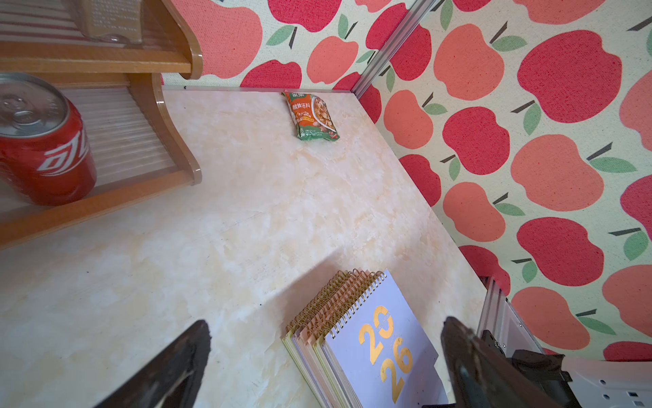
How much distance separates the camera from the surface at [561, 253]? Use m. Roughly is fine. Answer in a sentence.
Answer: Measured from the camera, the surface at [561, 253] is 0.59 m away.
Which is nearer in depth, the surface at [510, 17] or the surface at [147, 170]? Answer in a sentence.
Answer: In this photo, of the surface at [510, 17] and the surface at [147, 170], the one closer to the camera is the surface at [147, 170].
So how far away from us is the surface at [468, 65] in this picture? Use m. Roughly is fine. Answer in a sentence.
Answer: The z-distance from the camera to the surface at [468, 65] is 0.61 m.
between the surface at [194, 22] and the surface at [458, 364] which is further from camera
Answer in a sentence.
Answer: Given the surface at [194, 22] and the surface at [458, 364], the farther one from the lens is the surface at [194, 22].
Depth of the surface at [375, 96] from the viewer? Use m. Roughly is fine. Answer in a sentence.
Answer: The distance from the camera to the surface at [375, 96] is 0.80 m.
